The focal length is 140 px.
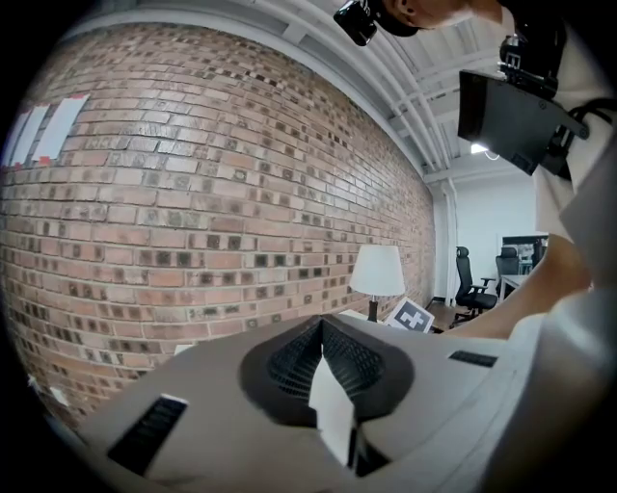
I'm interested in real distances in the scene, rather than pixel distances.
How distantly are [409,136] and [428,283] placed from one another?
2.347 meters

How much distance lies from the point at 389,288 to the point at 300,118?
86.2cm

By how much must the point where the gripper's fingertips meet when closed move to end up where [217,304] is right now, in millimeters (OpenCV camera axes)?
(-328, 151, 294)

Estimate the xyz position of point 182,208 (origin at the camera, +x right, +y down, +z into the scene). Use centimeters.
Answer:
(-40.4, -10.6, 34.8)

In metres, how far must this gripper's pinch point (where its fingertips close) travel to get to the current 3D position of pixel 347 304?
0.756

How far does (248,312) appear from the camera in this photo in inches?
18.28

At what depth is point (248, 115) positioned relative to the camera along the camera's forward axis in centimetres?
44.9

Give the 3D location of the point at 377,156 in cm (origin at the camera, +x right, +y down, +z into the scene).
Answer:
(51.9, -71.7, 103.9)

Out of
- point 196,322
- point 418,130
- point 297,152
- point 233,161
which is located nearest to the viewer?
point 196,322

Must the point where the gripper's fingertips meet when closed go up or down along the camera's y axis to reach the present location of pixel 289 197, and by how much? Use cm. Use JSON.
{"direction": "up", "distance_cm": 24.0}

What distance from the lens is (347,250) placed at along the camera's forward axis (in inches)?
30.78

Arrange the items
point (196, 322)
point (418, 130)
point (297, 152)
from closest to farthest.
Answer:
point (196, 322)
point (297, 152)
point (418, 130)

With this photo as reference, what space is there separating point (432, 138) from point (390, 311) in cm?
215.2

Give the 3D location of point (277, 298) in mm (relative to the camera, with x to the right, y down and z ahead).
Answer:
(-146, 215, 536)

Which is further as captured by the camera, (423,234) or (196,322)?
(423,234)

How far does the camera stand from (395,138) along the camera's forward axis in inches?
52.37

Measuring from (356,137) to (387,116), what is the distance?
4.069 ft

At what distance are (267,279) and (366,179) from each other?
34.63 inches

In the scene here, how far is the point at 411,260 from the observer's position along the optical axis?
1.427m

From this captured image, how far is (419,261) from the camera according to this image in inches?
65.72

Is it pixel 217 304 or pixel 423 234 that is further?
pixel 423 234

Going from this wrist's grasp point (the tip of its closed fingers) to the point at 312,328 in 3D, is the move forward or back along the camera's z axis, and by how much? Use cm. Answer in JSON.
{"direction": "back", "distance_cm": 1.9}

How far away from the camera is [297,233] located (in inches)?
23.54

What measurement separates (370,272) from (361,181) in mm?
650

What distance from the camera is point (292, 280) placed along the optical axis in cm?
57.9

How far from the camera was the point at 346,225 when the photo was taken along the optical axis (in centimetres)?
77.8

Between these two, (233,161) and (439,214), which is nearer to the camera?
(233,161)
